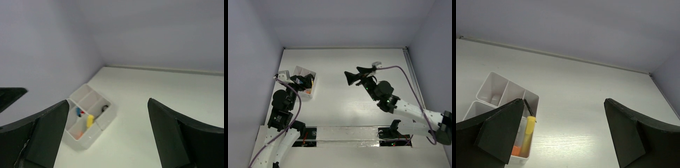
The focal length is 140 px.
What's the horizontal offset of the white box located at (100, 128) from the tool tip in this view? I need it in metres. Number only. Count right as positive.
-0.040
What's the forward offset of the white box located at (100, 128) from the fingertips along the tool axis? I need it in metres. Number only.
0.134
